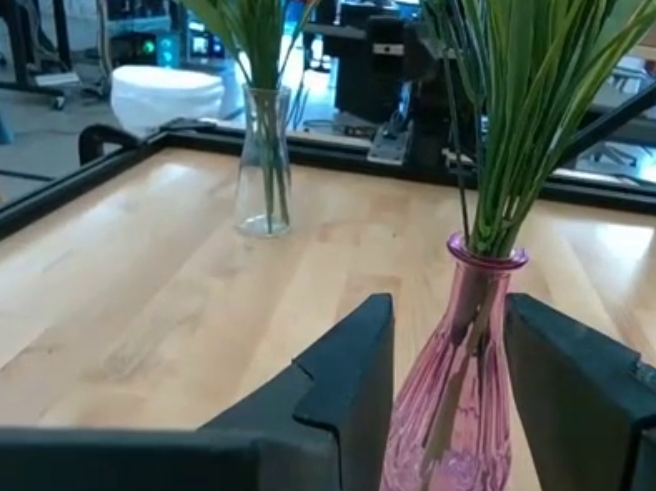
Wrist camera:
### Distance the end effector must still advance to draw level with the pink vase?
The pink vase: 10.3 centimeters.

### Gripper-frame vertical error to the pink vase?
That's 13.6 centimeters down, gripper frame.

